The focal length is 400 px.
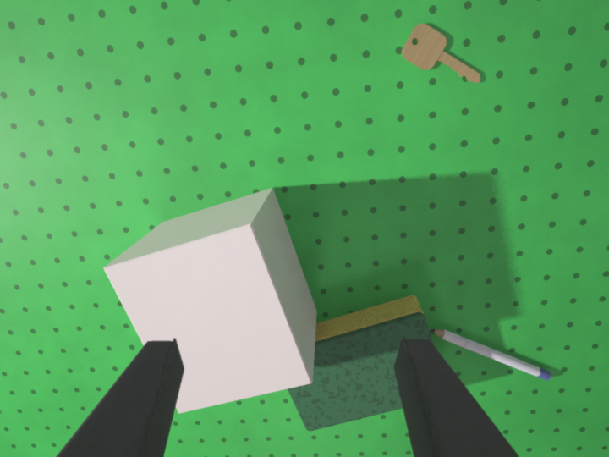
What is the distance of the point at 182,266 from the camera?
21.3 cm

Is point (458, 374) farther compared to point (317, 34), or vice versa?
point (458, 374)

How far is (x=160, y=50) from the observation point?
0.257 meters

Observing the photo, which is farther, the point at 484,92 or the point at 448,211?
the point at 448,211

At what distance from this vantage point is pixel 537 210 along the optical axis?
0.906 ft

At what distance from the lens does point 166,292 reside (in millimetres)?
219

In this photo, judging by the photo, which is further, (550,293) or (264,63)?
(550,293)

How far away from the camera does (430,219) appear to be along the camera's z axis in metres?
0.283

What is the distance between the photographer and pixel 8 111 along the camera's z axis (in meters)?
0.276

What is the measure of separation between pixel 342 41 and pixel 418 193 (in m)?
0.112

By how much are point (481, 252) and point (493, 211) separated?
0.104 feet

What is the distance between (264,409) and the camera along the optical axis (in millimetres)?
347

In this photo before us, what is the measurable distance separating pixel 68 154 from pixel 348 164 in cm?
20.0

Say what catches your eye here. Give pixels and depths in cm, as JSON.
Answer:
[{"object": "sponge", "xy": [358, 364], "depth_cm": 28.9}, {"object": "key", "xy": [433, 52], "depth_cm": 24.6}, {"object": "box", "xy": [223, 300], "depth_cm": 21.9}, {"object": "pen", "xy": [493, 354], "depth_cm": 30.7}]

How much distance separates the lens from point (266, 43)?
0.252 m

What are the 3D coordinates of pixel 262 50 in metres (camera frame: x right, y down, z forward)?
(-0.027, -0.114, 0.254)

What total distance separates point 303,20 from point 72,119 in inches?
6.76

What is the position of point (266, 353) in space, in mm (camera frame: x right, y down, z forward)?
(-22, 72, 228)
